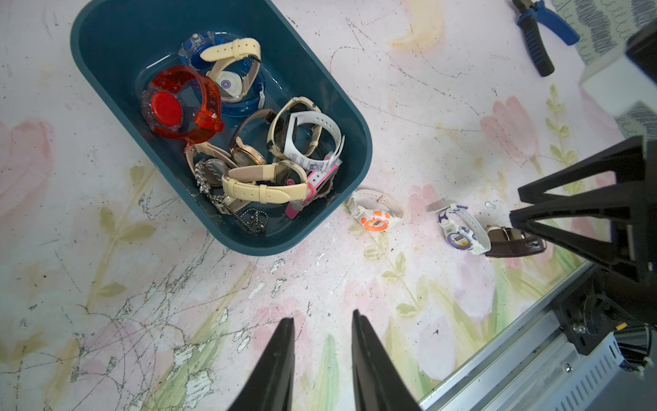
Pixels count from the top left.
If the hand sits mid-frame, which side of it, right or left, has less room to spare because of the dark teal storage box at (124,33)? Left
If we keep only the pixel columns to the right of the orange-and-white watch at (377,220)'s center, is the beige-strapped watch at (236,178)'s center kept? No
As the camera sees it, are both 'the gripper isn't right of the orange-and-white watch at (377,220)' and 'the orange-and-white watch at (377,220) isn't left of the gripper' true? Yes
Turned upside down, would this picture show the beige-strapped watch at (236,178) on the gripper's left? No
